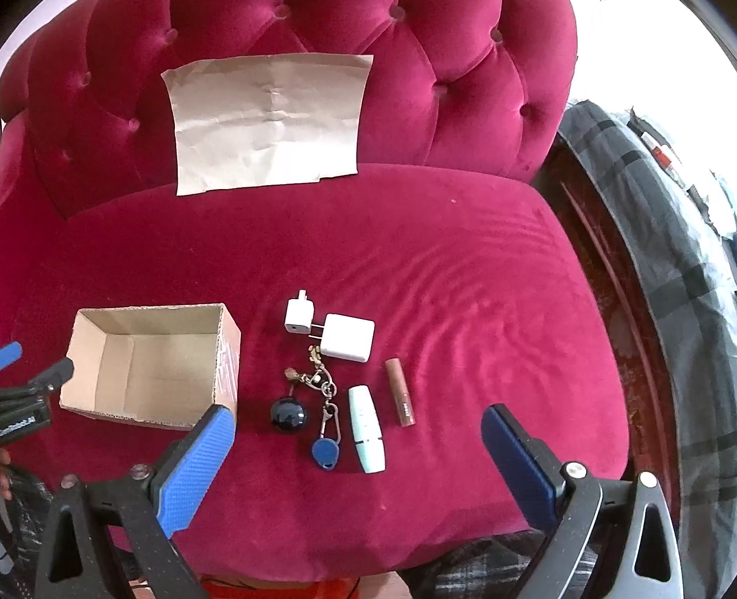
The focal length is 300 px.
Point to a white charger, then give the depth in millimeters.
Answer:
[347,338], 304 millimeters

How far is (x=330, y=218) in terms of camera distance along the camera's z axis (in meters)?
0.409

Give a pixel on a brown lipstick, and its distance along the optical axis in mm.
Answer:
(401, 392), 296 mm

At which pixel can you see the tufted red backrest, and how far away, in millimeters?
(439, 79), 397 millimeters

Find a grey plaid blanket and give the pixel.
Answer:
(673,255)

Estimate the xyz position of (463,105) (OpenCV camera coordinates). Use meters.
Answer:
(0.167, -0.342, 0.430)

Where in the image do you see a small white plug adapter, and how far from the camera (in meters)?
(298, 316), 0.311 meters

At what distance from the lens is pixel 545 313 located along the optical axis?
15.17 inches

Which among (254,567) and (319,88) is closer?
(254,567)

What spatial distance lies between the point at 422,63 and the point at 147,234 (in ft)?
1.666

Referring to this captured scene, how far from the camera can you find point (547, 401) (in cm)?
32.4

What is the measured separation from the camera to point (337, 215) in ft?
1.355

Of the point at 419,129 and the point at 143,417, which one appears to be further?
the point at 419,129

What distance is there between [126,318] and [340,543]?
0.336 meters

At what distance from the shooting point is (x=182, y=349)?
29.4cm

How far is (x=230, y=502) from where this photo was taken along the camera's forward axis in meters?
0.229

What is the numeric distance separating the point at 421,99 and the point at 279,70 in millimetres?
233

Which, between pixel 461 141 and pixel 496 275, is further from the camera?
pixel 461 141

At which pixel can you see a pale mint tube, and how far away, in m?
(367, 428), 0.266 m

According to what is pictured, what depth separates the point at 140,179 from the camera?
1.355ft

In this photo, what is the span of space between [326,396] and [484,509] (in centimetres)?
22.0

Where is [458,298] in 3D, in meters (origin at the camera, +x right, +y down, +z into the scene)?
(0.115, -0.002, 0.373)

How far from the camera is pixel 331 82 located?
0.358 metres
